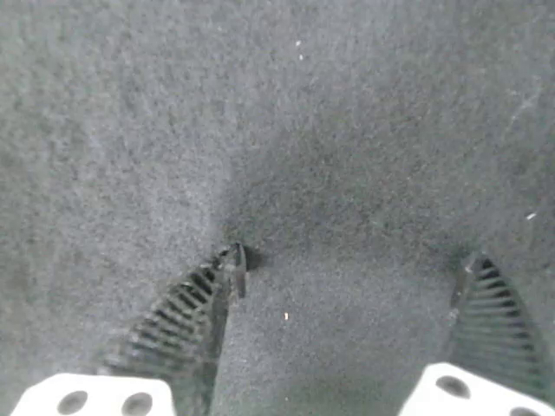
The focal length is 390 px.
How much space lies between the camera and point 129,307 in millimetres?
127

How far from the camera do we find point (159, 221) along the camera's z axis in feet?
0.379

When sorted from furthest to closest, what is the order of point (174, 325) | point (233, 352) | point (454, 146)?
point (233, 352)
point (454, 146)
point (174, 325)

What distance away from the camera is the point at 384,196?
114 millimetres

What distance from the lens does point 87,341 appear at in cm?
13.1

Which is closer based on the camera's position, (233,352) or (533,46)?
(533,46)

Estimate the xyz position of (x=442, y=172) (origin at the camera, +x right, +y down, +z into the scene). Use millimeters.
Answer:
(48, -8, 112)

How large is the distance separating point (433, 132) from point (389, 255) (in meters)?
0.039

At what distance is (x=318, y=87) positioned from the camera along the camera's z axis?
0.335 ft

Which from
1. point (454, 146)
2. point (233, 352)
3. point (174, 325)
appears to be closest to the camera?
point (174, 325)

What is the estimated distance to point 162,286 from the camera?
0.124 m

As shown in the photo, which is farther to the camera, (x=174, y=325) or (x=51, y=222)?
(x=51, y=222)

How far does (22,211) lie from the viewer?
0.114m

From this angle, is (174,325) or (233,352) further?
(233,352)

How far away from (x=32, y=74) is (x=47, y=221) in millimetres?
41

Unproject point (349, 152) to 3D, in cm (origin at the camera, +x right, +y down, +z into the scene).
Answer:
(2.1, -1.4, 10.9)

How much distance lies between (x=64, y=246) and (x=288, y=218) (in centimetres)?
6.7

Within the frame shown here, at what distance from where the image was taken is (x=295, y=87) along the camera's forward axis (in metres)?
0.102

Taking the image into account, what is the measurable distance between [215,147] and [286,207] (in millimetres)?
27

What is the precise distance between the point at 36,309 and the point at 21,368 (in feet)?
0.088

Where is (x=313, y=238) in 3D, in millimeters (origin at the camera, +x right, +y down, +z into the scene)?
(12, 11, 119)

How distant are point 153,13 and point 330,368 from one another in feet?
0.403

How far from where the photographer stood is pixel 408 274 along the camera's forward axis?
0.409 ft
